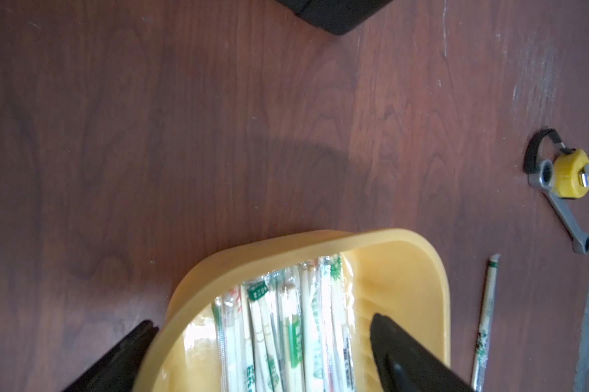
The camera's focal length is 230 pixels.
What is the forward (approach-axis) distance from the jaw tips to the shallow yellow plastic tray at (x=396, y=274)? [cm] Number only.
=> 4.6
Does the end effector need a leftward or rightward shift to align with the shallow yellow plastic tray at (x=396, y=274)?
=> right
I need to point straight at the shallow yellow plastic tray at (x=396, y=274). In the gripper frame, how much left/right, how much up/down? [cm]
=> right by 8.3, then down by 2.1
